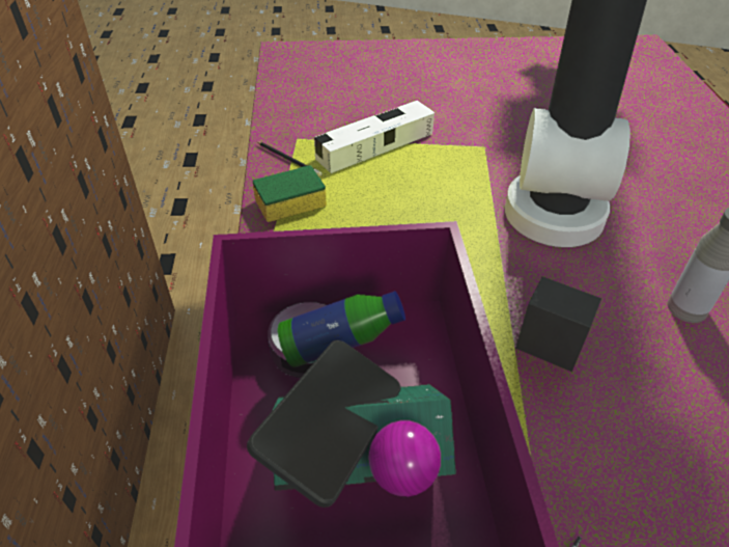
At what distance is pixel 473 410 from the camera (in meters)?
0.596

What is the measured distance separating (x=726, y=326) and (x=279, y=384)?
52.6 centimetres

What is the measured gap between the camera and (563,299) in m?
0.637

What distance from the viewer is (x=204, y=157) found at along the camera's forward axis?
2.375 meters

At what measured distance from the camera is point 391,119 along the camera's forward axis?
0.952 meters

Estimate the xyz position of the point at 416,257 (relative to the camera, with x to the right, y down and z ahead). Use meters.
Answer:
(0.058, -0.018, 0.676)

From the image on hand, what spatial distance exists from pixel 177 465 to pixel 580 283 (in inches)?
43.42

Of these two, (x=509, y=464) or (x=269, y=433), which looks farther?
(x=509, y=464)

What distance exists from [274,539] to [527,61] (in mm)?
1011

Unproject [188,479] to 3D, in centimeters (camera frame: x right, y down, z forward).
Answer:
(-12.9, 15.0, 44.7)

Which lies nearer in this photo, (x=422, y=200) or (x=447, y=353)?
(x=447, y=353)

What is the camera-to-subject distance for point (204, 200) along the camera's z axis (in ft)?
7.160

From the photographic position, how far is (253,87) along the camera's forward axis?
2770mm

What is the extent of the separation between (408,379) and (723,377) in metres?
0.347

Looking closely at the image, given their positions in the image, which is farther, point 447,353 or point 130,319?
point 130,319

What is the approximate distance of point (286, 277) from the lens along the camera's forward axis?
26.73 inches

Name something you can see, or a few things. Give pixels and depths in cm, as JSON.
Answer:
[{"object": "sponge", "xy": [289, 193], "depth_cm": 82.4}, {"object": "ball", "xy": [404, 458], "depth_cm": 44.4}, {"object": "bottle", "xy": [711, 266], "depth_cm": 65.7}]

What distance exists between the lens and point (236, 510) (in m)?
0.550
